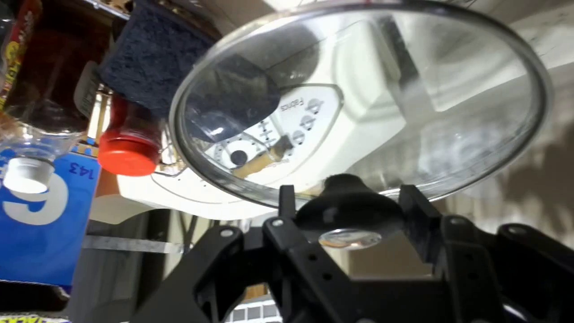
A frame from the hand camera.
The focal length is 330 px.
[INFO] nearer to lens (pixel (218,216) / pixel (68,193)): pixel (68,193)
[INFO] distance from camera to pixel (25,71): 30.4 centimeters
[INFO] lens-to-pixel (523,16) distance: 31.9 centimeters
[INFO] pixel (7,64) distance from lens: 27.0 centimeters
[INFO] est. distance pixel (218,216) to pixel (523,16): 46.8 centimeters
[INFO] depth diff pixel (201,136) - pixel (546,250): 7.8 centimeters
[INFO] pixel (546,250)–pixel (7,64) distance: 37.0 centimeters
